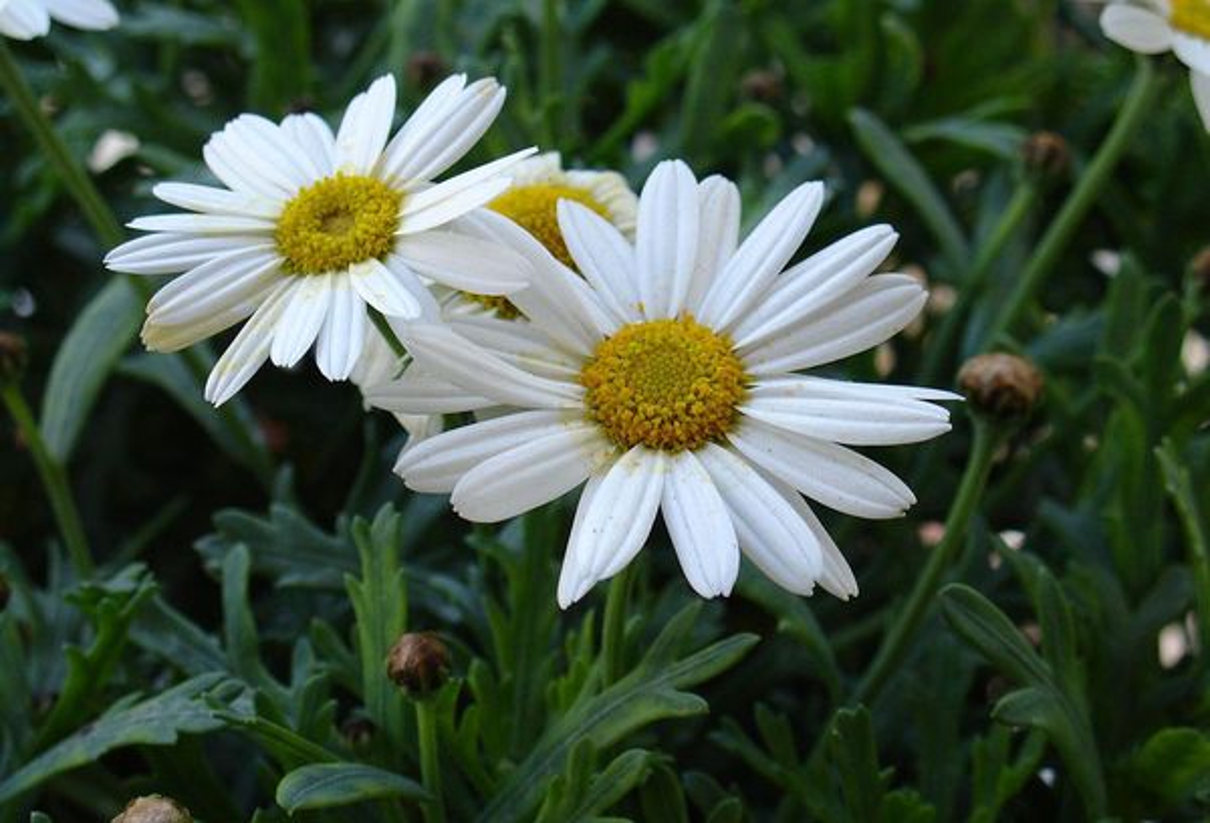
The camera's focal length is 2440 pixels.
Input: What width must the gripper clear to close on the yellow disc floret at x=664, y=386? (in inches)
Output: 0.6
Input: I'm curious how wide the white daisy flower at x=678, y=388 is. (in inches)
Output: 2.1
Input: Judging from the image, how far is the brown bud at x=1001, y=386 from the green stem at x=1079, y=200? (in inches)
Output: 2.1
